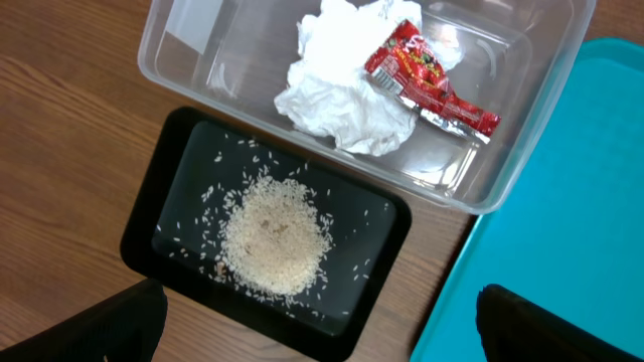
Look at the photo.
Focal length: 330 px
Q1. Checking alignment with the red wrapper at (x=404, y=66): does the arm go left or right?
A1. right

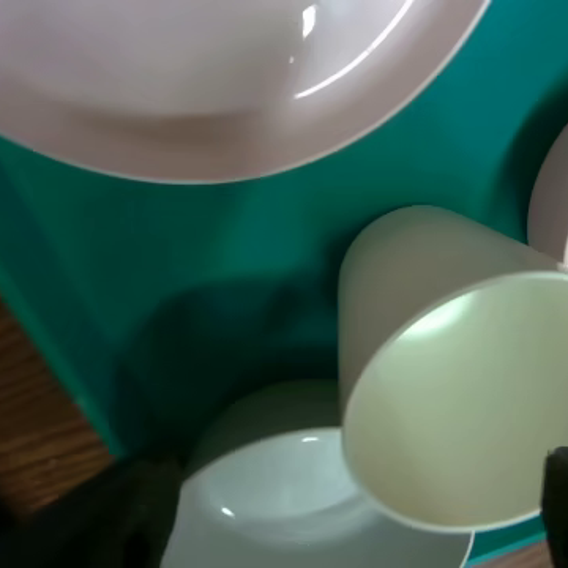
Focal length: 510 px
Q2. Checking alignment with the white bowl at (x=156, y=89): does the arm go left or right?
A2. left

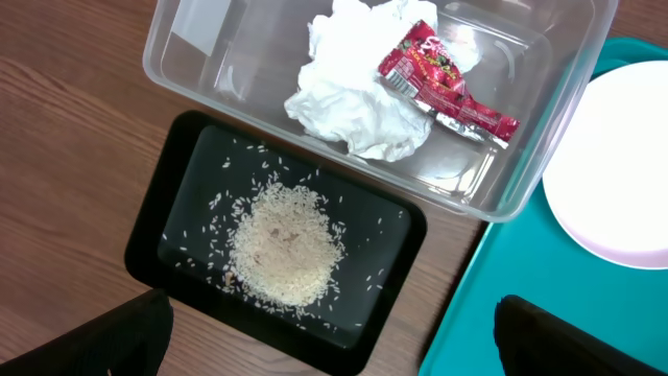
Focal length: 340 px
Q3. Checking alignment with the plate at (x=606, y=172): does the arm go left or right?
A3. right

